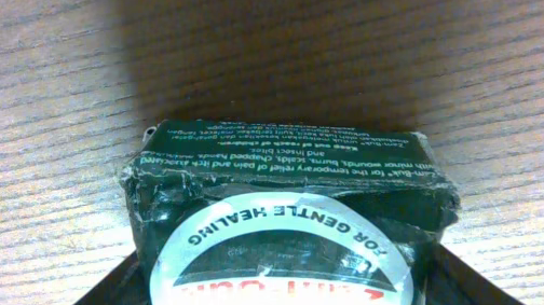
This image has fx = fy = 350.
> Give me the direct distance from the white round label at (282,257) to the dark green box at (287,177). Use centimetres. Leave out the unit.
1.6
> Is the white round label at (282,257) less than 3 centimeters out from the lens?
nope
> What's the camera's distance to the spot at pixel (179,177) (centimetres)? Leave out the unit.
6.3
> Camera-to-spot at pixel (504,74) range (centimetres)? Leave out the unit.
7.8
